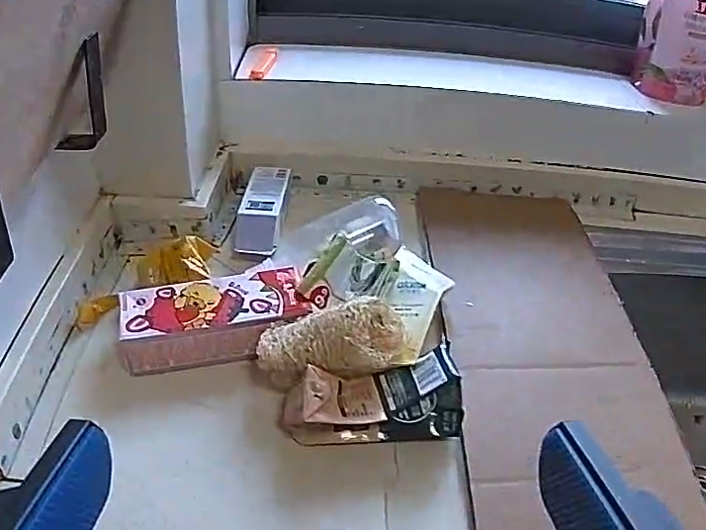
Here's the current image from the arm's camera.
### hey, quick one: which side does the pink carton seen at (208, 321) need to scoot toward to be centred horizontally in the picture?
right

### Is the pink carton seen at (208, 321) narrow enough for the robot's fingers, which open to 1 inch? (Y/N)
N.

